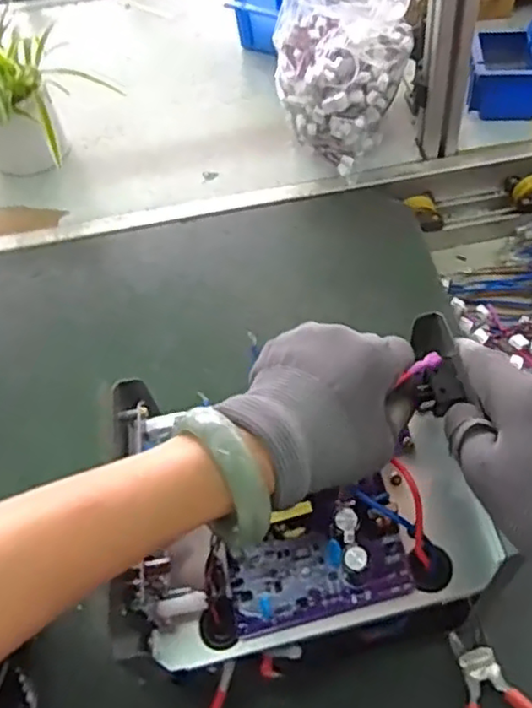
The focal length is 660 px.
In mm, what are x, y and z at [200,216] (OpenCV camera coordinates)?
(-73, -157, 743)

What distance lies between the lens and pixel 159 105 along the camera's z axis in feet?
2.782

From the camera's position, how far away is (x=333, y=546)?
390 millimetres

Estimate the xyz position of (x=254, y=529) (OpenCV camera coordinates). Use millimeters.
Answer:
(-4, 79, 320)

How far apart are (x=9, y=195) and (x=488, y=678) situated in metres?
0.711

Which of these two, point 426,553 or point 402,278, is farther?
point 402,278

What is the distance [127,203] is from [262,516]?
1.751 ft

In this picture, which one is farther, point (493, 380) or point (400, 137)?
point (400, 137)

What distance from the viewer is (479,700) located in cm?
46.5

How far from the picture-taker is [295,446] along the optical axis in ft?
1.068

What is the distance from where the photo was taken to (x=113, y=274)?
0.710 metres

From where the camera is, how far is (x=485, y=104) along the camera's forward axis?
0.747 m

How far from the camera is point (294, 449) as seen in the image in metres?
0.325

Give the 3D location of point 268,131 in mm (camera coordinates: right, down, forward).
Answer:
(4, -285, 813)

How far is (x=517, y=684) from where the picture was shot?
473 millimetres

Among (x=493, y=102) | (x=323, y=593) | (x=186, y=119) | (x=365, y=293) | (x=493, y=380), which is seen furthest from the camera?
(x=186, y=119)

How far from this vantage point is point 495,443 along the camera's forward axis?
1.077 ft

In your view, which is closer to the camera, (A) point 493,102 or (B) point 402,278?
(B) point 402,278

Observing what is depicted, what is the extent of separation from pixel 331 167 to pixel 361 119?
0.237 feet

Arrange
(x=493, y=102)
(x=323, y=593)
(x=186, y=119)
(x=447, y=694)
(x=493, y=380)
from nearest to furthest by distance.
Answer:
(x=493, y=380)
(x=323, y=593)
(x=447, y=694)
(x=493, y=102)
(x=186, y=119)

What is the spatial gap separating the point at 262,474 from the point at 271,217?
45.6cm

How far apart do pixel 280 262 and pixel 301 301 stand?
0.179ft
